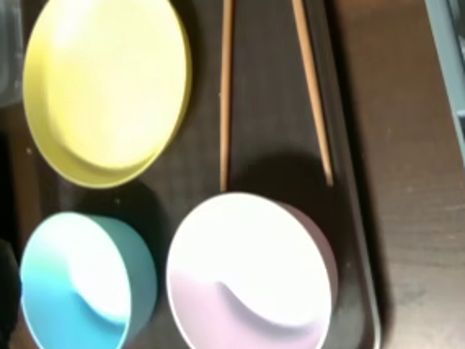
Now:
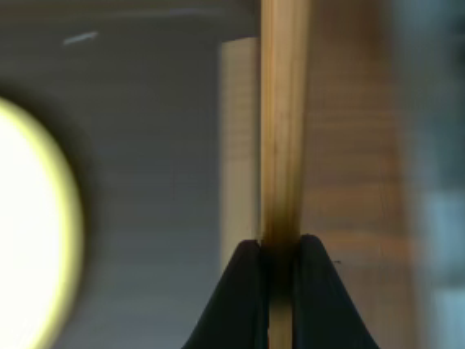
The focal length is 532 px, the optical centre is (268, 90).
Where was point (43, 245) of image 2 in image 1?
[170, 56]
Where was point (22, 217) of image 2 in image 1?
[153, 42]
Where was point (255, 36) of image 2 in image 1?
out of view
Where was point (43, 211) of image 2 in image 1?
[165, 33]
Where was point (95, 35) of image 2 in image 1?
out of view
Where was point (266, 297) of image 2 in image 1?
on the gripper
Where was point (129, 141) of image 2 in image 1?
out of view
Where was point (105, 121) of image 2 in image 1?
out of view
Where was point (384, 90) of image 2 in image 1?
out of view
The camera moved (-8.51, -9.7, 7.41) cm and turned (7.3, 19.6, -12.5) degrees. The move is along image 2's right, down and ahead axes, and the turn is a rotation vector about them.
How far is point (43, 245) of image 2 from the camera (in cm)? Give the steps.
In image 1: (170, 56)
Lens distortion: small
Corrected for the turn = (170, 56) rotated by (-7.3, -19.6, 12.5) degrees = (-34, 79)
Shift in y = 79 - 245 = -166 px
Pixels from centre = 79 - 90 = -11 px
Depth = (focal length * move down - pixels from centre * move ahead) / shift = (532 * (-9.7) - (-11) * 7.41) / (-166) = (-5160.4 - (-81.51)) / (-166) = -5078.89 / (-166) = 30.6 cm
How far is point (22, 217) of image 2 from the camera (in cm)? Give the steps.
In image 1: (153, 42)
Lens distortion: small
Corrected for the turn = (153, 42) rotated by (-7.3, -19.6, 12.5) degrees = (-51, 59)
Shift in y = 59 - 217 = -158 px
Pixels from centre = 59 - 90 = -31 px
Depth = (focal length * move down - pixels from centre * move ahead) / shift = (532 * (-9.7) - (-31) * 7.41) / (-158) = (-5160.4 - (-229.71)) / (-158) = -4930.69 / (-158) = 31.2 cm
